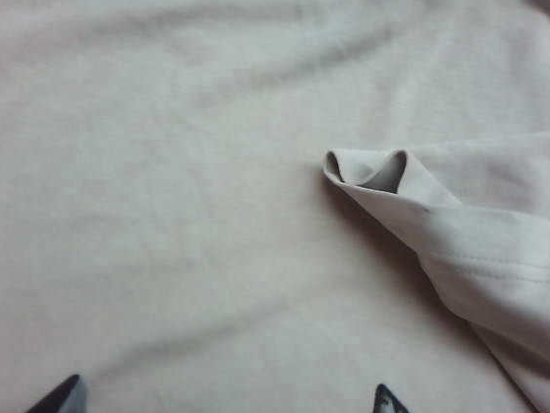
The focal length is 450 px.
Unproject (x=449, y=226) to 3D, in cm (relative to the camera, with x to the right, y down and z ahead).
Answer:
(6.4, 0.7, 16.5)

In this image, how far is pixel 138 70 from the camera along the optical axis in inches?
9.21

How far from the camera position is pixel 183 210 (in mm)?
217

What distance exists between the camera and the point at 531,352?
0.18 meters

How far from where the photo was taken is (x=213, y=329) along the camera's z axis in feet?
0.67

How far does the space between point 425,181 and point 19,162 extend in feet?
0.65

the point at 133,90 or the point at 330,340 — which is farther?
the point at 133,90

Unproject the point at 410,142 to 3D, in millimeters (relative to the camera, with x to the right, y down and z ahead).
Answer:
(65, -31, 218)

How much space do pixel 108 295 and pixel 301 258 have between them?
3.63 inches

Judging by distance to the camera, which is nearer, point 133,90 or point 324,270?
point 324,270

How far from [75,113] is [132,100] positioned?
0.099ft

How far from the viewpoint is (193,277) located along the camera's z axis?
0.21 m

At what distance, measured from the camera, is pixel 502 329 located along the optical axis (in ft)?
0.58

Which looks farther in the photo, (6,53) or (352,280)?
(6,53)

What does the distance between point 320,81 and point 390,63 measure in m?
0.04

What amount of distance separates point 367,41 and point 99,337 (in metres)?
0.19

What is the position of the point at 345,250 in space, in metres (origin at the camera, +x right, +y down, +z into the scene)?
(0.033, 0.020, 0.208)

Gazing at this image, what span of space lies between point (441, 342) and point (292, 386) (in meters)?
0.07

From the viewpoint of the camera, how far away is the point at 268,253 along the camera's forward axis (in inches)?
8.25

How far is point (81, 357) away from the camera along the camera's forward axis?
0.20 metres

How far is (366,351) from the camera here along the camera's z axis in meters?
0.20
